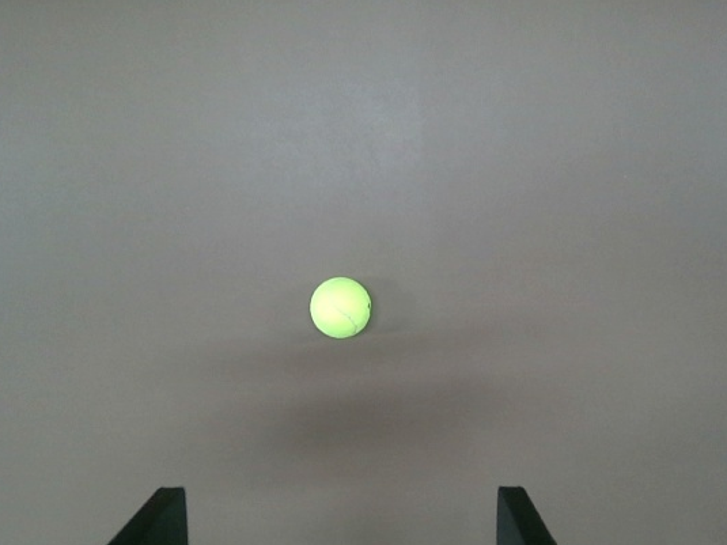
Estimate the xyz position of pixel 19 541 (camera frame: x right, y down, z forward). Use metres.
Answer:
(-0.424, 0.332, 0.640)

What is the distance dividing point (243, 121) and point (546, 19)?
0.34 meters

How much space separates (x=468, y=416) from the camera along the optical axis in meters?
0.61

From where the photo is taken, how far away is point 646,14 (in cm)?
55.4

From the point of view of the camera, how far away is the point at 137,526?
0.406 ft

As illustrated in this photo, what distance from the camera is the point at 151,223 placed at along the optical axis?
59.0cm

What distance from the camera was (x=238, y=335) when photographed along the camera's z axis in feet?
1.98

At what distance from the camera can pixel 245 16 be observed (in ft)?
1.84

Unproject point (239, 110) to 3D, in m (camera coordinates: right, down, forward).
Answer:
(-0.132, -0.172, 0.573)

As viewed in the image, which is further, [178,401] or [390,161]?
[178,401]

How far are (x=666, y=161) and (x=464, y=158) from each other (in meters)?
0.22

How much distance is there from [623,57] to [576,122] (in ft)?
0.27

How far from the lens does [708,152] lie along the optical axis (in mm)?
571

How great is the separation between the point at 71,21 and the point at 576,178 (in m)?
0.56

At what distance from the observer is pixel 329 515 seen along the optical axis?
24.86 inches

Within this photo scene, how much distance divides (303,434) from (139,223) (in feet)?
1.00

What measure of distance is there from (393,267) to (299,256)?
10.5cm

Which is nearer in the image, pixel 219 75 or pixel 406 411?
pixel 219 75

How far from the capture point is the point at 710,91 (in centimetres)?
56.3

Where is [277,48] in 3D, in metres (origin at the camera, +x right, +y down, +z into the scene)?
(-0.090, -0.235, 0.564)

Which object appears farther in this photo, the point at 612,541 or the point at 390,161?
the point at 612,541
